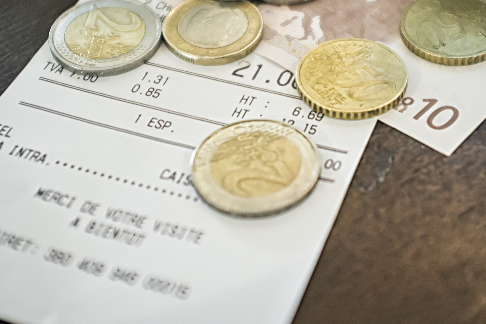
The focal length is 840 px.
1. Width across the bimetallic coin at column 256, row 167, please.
Approximately 2.6 cm.
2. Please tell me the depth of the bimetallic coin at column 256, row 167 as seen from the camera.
Around 16.8 cm.
